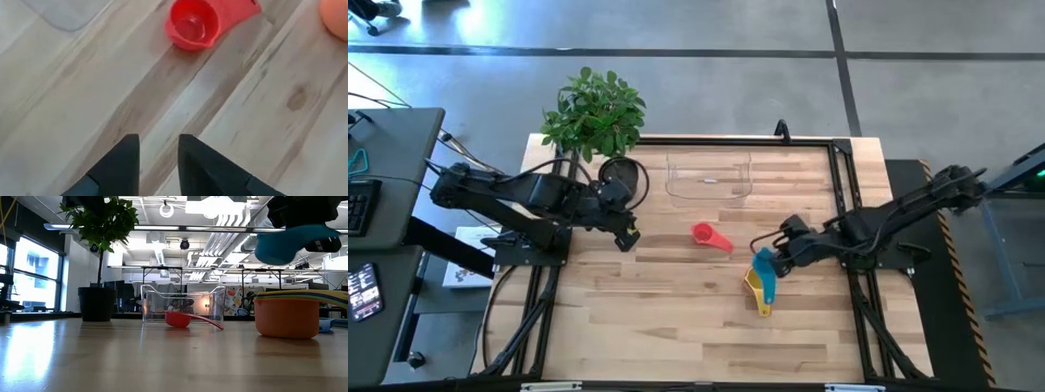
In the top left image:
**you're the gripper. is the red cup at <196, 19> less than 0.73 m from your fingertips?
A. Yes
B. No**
A. Yes

